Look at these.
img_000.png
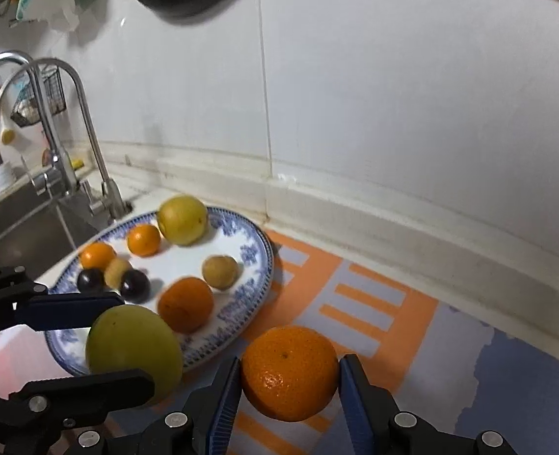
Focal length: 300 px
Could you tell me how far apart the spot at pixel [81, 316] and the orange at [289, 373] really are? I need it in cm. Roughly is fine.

11 centimeters.

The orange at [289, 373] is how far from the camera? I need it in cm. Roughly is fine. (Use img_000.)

9 centimeters.

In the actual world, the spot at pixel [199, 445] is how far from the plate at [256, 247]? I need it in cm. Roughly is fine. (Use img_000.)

20 centimeters.

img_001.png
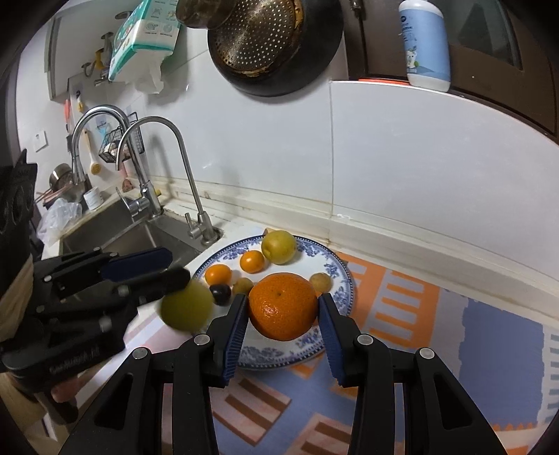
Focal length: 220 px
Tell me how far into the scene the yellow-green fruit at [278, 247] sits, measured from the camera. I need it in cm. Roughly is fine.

29 centimeters.

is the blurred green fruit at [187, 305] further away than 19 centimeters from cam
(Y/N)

N.

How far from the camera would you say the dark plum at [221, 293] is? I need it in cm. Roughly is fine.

25 centimeters.

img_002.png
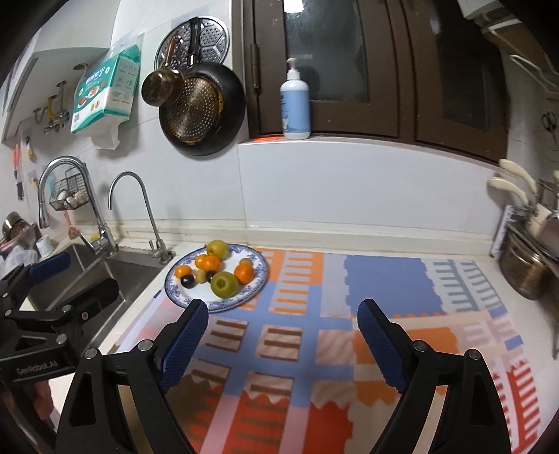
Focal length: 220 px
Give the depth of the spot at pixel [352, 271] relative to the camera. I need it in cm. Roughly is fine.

42 centimeters.

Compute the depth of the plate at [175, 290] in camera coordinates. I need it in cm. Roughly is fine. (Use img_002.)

38 centimeters.

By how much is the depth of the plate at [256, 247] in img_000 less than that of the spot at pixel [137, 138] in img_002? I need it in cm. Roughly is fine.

19 centimeters.

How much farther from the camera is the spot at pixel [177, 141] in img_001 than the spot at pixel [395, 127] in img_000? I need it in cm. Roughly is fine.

25 centimeters.

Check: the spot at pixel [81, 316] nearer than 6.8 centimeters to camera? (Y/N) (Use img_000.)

N.

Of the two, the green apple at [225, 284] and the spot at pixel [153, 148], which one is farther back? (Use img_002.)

The spot at pixel [153, 148].

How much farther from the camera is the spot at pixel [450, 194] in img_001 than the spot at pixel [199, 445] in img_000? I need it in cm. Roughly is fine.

14 centimeters.

